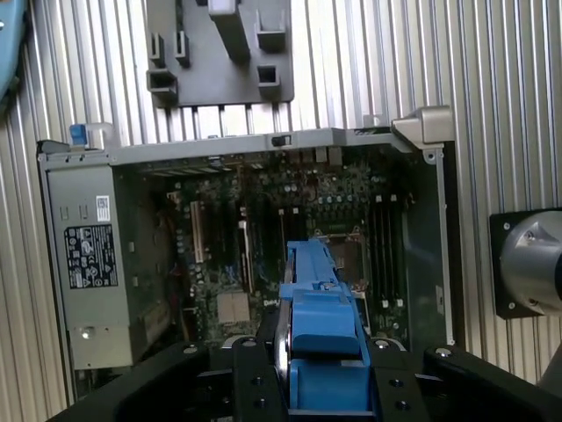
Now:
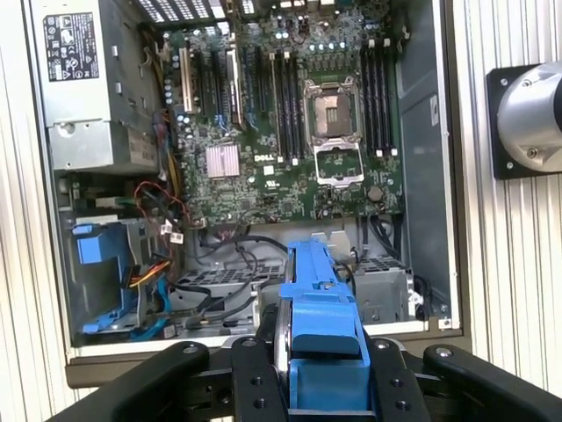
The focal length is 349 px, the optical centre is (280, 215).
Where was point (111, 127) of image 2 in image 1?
[130, 329]
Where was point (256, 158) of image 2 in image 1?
[266, 303]
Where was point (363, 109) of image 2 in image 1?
[369, 257]
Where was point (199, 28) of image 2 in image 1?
[210, 178]
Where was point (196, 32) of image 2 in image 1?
[206, 182]
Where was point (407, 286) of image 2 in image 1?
out of view
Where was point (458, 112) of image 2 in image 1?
[463, 317]
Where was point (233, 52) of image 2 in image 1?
[244, 225]
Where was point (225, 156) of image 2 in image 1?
[235, 302]
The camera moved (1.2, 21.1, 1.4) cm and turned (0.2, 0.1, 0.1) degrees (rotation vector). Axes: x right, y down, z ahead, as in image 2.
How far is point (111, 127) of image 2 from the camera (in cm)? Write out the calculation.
Match in image 1: (130, 329)
Lens distortion: small
Without the rotation = (130, 329) rotated by (-0.2, -0.1, -0.1) degrees = (129, 331)
Parallax in y = 331 − 127 = 204 px
Pixels from centre = 331 − 215 = 116 px
Depth = (focal length × move down − pixels from centre × move ahead) ÷ parallax = (349 × 21.1 − 116 × 1.4) ÷ 204 = (7363.9 − 162.4) ÷ 204 = 7201.5 ÷ 204 = 35.3 cm
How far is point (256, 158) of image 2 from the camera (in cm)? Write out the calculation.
Match in image 1: (266, 303)
Lens distortion: small
Without the rotation = (266, 303) rotated by (-0.2, -0.1, -0.1) degrees = (266, 304)
Parallax in y = 304 − 158 = 146 px
Pixels from centre = 304 − 215 = 89 px
Depth = (focal length × move down − pixels from centre × move ahead) ÷ parallax = (349 × 21.1 − 89 × 1.4) ÷ 146 = (7363.9 − 124.6) ÷ 146 = 7239.3 ÷ 146 = 49.6 cm
